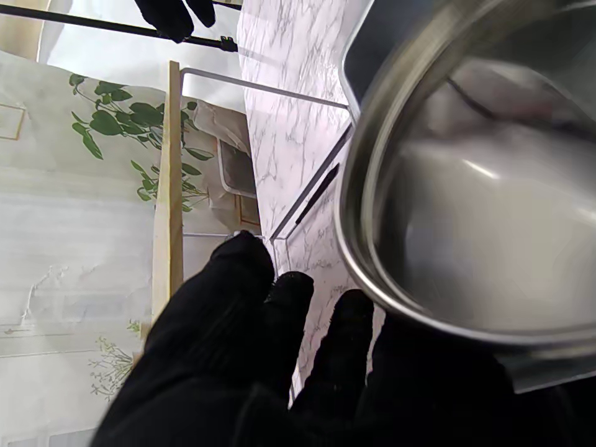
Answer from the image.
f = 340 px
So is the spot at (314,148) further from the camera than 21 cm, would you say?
Yes

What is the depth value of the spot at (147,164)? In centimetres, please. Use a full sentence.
The spot at (147,164) has a depth from the camera of 80.7 cm.

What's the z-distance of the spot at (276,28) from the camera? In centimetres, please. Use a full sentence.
The spot at (276,28) has a depth from the camera of 60.0 cm.

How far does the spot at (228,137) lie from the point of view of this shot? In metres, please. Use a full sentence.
The range from the camera to the spot at (228,137) is 0.973 m.

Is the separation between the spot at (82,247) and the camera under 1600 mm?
Yes

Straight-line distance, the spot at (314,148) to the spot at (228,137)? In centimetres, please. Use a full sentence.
The spot at (228,137) lies at a distance from the spot at (314,148) of about 59.2 cm.

